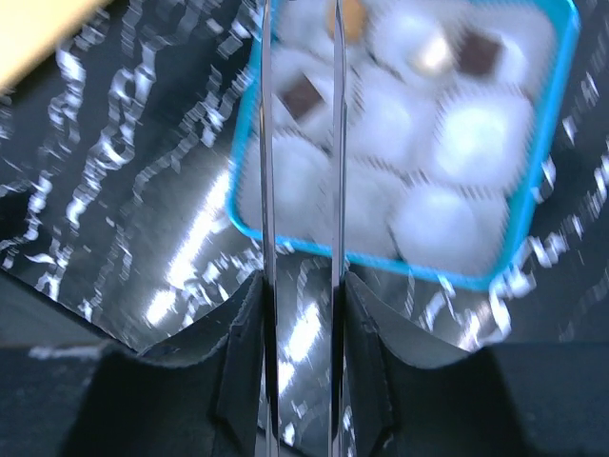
- Determine whether the dark chocolate square located at (303,95) or the blue box located at (540,143) is closer to the camera.
- the blue box
- Does the camera see the surface at (364,406) from a shorter distance than the surface at (461,119)? (yes/no)
- yes
- Work out how far the surface at (561,233) is from the camera's viewpoint.
- 275mm
- How far is it from the blue box located at (540,143) over to the dark chocolate square located at (303,95)?
- 161mm
- How far off is the surface at (565,281) from whoever took this picture?
- 276mm
- Where along the depth axis is the surface at (540,211), counting from the camera?
- 275mm
- What distance is there between the surface at (561,233) and the surface at (364,406)?
- 261mm
